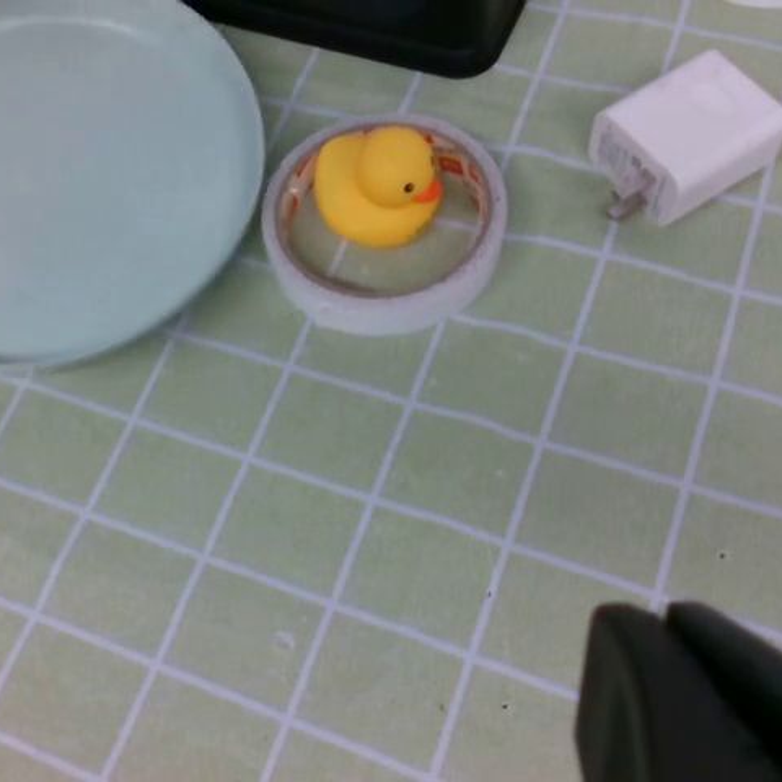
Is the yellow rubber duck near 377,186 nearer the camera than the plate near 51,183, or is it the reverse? yellow rubber duck
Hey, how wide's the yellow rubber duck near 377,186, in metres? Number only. 0.045
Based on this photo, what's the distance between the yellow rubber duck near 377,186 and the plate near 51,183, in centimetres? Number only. 13.7
